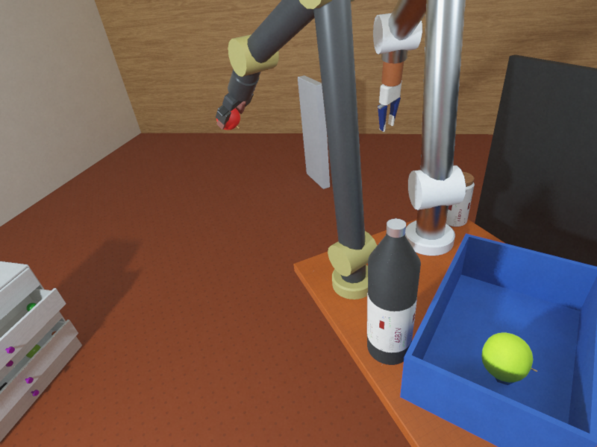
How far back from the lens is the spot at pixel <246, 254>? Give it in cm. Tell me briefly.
About 246.3 centimeters.
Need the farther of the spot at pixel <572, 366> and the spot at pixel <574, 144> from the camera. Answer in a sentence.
The spot at pixel <574, 144> lies farther out.
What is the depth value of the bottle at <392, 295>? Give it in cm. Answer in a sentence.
The depth is 63.2 centimeters.
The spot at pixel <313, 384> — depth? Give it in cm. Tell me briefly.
Estimated at 166.3 centimeters.
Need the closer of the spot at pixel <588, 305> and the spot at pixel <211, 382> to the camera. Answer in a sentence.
That's the spot at pixel <588, 305>.
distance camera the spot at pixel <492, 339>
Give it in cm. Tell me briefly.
Looks like 64.7 centimeters.
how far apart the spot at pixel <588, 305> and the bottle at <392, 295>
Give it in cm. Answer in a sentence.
I get 42.4 centimeters.
